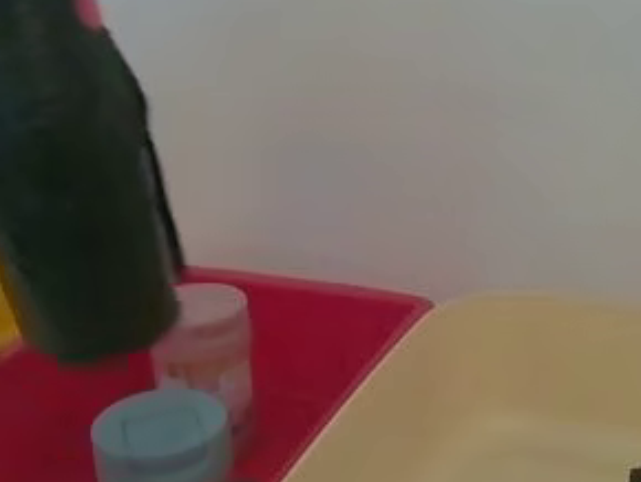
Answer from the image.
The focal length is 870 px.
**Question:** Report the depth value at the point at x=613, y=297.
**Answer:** 48.3 cm.

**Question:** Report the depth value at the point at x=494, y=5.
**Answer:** 46.1 cm.

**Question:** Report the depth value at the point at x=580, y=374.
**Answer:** 43.1 cm.

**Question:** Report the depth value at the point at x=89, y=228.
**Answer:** 23.1 cm.

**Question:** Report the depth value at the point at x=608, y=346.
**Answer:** 42.3 cm.

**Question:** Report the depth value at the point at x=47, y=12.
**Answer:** 21.2 cm.

